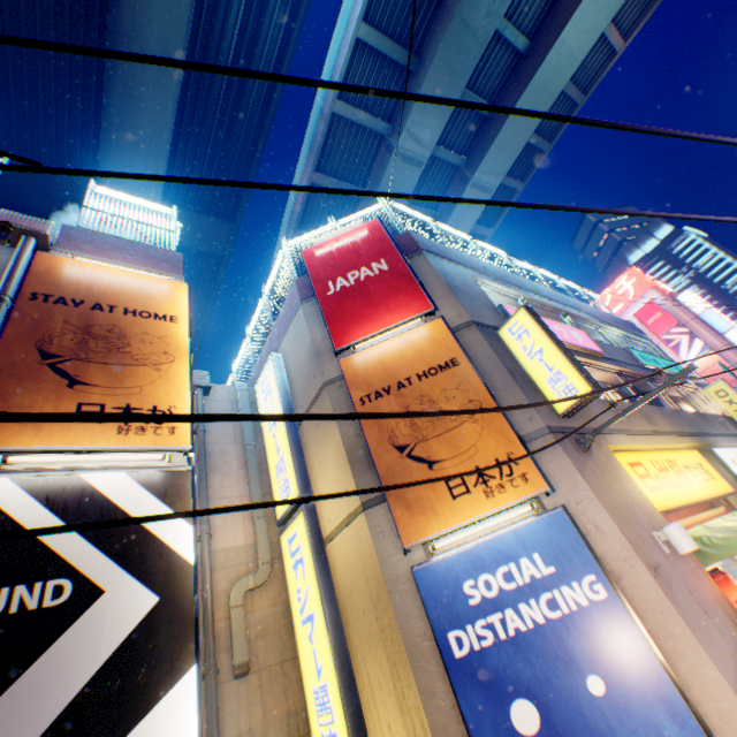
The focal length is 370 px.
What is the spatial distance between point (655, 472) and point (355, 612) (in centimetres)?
722

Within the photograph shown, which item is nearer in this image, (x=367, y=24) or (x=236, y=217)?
(x=367, y=24)

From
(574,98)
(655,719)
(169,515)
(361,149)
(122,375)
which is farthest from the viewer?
(574,98)

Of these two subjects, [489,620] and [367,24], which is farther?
[367,24]

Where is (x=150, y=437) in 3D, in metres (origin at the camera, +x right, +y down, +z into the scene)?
(-3.37, 1.06, 5.70)

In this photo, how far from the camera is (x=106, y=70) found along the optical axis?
48.2ft

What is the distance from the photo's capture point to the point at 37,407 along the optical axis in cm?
520

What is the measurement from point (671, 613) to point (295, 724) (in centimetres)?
693

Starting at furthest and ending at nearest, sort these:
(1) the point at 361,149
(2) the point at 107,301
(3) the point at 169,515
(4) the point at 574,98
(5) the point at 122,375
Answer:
1. (4) the point at 574,98
2. (1) the point at 361,149
3. (2) the point at 107,301
4. (5) the point at 122,375
5. (3) the point at 169,515

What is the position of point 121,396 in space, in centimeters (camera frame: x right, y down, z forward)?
(-396, 45, 590)

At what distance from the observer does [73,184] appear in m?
18.2

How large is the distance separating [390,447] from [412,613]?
2726mm

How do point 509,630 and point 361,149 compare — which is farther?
point 361,149

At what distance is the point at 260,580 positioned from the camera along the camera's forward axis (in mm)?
8414

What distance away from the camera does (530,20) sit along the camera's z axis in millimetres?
18172

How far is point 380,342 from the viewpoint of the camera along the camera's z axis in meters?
8.73

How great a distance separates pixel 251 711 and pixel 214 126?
74.0 feet

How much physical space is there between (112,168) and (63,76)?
11.7ft

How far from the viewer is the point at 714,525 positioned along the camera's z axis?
716 cm

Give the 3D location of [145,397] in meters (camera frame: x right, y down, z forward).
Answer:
(-3.68, 0.49, 6.09)

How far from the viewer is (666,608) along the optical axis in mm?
5145

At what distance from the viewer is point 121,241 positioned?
8.67 meters

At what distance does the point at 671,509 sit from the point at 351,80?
21099 millimetres
